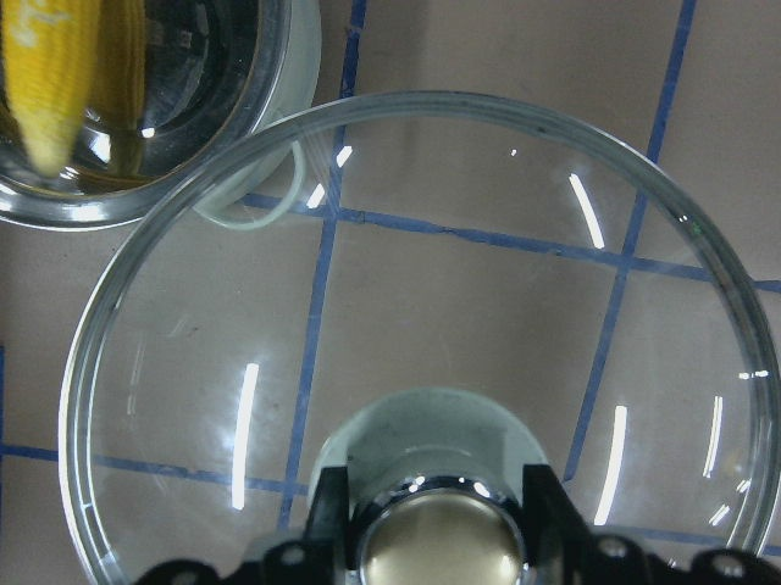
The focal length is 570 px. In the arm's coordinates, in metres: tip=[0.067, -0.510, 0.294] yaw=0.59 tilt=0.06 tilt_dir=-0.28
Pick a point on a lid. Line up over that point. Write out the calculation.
Lid: pixel (446, 240)
Going straight down, the gripper lands at: (435, 498)
Error right in the picture ≈ 0.040 m
Error up in the picture ≈ 0.056 m
Picture right, in the arm's axes = (cos(yaw), sin(yaw)) = (cos(0.59), sin(0.59)) = (0.831, 0.556)
Picture up, in the arm's axes = (-sin(yaw), cos(yaw)) = (-0.556, 0.831)
Move = error right · picture right + error up · picture up = 0.040 · (0.831, 0.556) + 0.056 · (-0.556, 0.831) = (0.002, 0.069) m
Goal = tip + move = (0.067, -0.510) + (0.002, 0.069) = (0.069, -0.441) m
Length of the move = √(0.002² + 0.069²) = 0.069 m
Already lined up (within 0.02 m)? 0.069 ≥ 0.02, so no
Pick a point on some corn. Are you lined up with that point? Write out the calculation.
Corn: pixel (50, 35)
Going straight down, the gripper lands at: (435, 498)
Error right in the picture ≈ -0.188 m
Error up in the picture ≈ 0.180 m
Picture right, in the arm's axes = (cos(yaw), sin(yaw)) = (cos(0.59), sin(0.59)) = (0.831, 0.556)
Picture up, in the arm's axes = (-sin(yaw), cos(yaw)) = (-0.556, 0.831)
Move = error right · picture right + error up · picture up = -0.188 · (0.831, 0.556) + 0.180 · (-0.556, 0.831) = (-0.256, 0.045) m
Goal = tip + move = (0.067, -0.510) + (-0.256, 0.045) = (-0.189, -0.465) m
Length of the move = √((-0.256)² + 0.045²) = 0.260 m
Lined up (within 0.02 m)? 0.260 ≥ 0.02, so no
